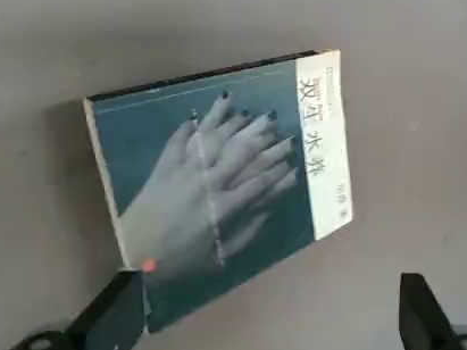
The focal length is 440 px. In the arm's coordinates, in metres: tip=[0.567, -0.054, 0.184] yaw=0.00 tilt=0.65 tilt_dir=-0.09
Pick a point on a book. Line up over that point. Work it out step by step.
Book: at (217, 188)
Spot straight below the gripper: (140, 181)
Offset right in the image ≈ 0.056 m
Offset up in the image ≈ -0.016 m
Image right, in the arm's axes = (cos(yaw), sin(yaw)) = (cos(0.00), sin(0.00)) = (1.000, 0.000)
Image up, in the arm's axes = (-sin(yaw), cos(yaw)) = (0.000, 1.000)
Move = offset right × image right + offset up × image up = 0.056 × (1.000, 0.000) + (-0.016) × (0.000, 1.000) = (0.056, -0.016) m
New position = tip + move = (0.567, -0.054) + (0.056, -0.016) = (0.623, -0.070) m
Distance to move = √(0.056² + (-0.016)²) = 0.058 m
Lined up before moving (within 0.02 m)? 0.058 ≥ 0.02, so no
